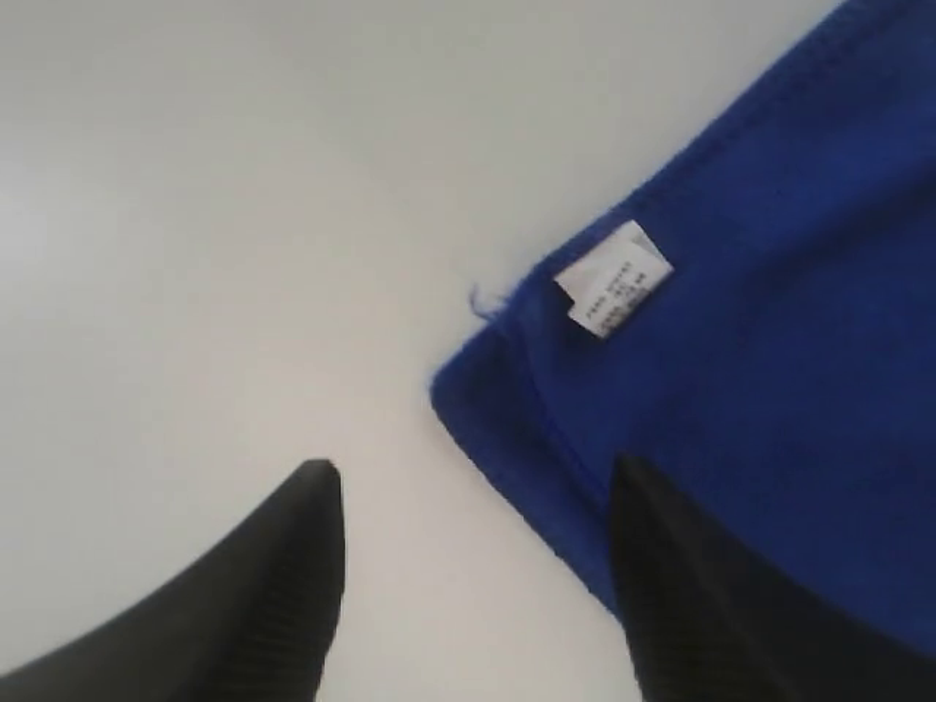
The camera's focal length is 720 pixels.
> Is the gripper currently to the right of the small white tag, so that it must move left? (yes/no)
No.
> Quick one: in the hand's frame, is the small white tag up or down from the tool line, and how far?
Up 1.2 cm.
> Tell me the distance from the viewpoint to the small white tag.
19.8 cm.
